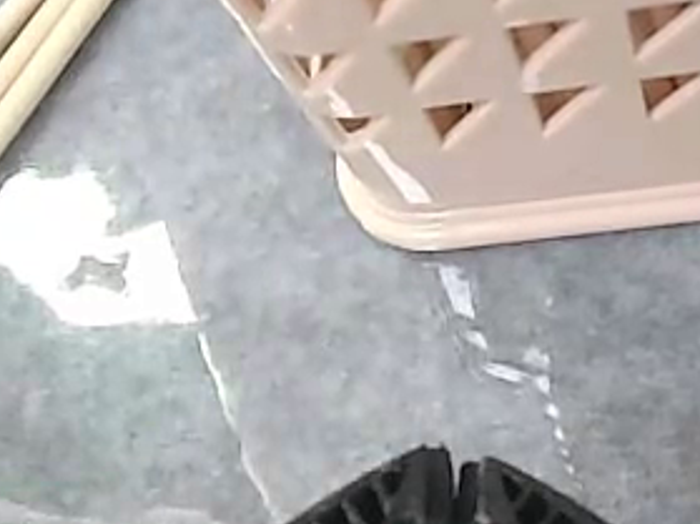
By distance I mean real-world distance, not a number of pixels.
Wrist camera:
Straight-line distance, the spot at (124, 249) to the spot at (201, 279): 1.8 cm.
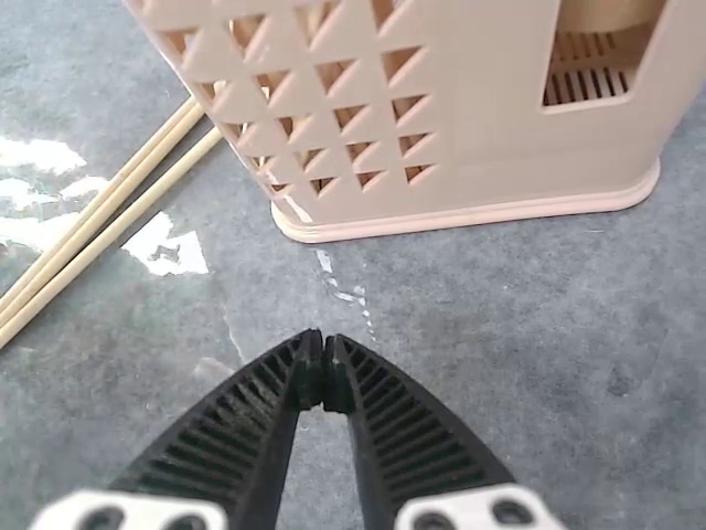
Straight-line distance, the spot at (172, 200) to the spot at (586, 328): 17.5 cm.
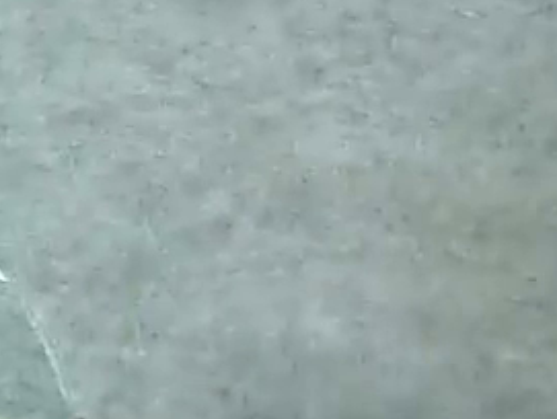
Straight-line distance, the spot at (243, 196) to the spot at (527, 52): 7.6 cm.
